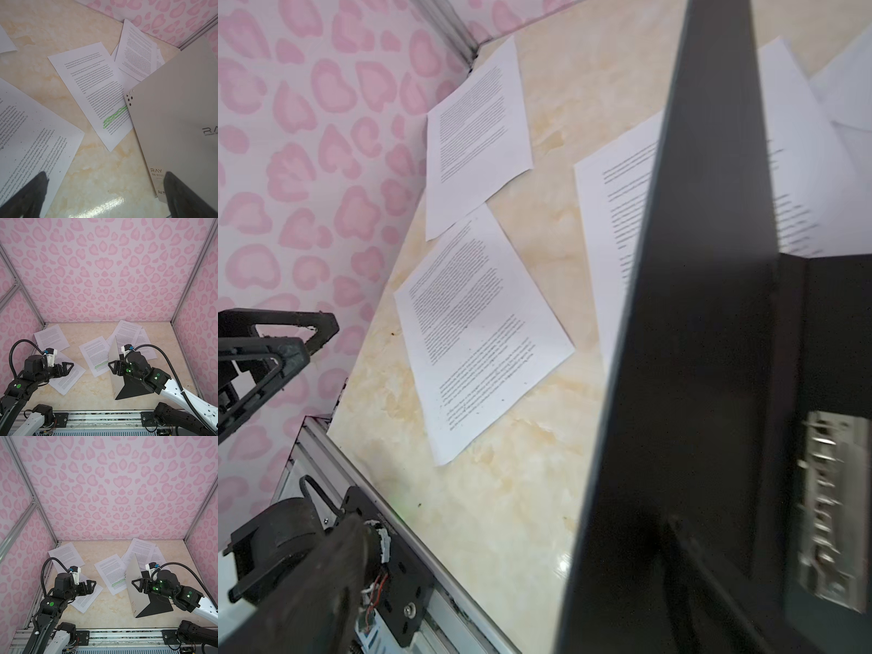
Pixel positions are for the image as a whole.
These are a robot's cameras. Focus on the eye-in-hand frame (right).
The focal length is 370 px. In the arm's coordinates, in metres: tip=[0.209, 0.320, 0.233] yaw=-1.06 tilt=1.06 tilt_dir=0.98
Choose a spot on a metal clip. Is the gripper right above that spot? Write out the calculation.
Metal clip: at (833, 510)
Spot straight below the gripper: (706, 515)
Error right in the picture ~ 0.071 m
Error up in the picture ~ 0.004 m
Picture right, in the arm's axes = (cos(yaw), sin(yaw)) = (cos(-1.06), sin(-1.06)) = (0.489, -0.872)
Picture up, in the arm's axes = (-sin(yaw), cos(yaw)) = (0.872, 0.489)
Move = error right * picture right + error up * picture up = 0.071 * (0.489, -0.872) + 0.004 * (0.872, 0.489) = (0.038, -0.060) m
Target = tip + move = (0.209, 0.320) + (0.038, -0.060) = (0.247, 0.260) m
Distance to move = sqrt(0.038**2 + (-0.060)**2) = 0.071 m
Lined up (within 0.02 m)? 0.071 >= 0.02, so no
